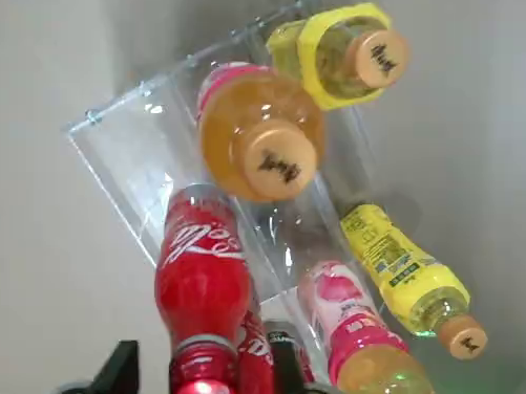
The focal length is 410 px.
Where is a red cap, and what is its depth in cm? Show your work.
Position in the image: (203, 369)
Endpoints: (170, 384), (236, 384)
Size in the image = 236 - 170 = 66 px
Physical size ~ 2.5 cm
Distance from the camera = focal length * physical size / size in the image = 410 * 2.5 / 66 = 15.5 cm
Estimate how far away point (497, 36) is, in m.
0.425
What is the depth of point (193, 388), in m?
0.149
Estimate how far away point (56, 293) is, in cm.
51.6
